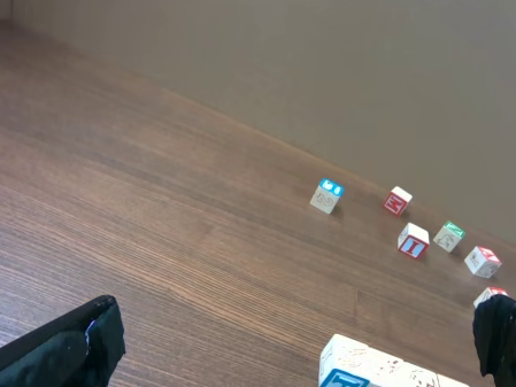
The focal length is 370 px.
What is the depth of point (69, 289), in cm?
25.7
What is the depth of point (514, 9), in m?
0.500
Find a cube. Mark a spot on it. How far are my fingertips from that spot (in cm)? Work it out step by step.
Where the fingertips would meet: pixel (302, 315), depth ≈ 9.5 cm
Cube: pixel (482, 261), depth ≈ 50.8 cm
Forward = object depth − fingertip depth = 50.8 − 9.5 = 41.3 cm
Right of the fingertips ≈ 24.1 cm
Down from the fingertips ≈ 7.3 cm
Distance = √(forward² + right² + down²) = √(41.3² + 24.1² + 7.3²) = 48.4 cm
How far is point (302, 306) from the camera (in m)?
0.333
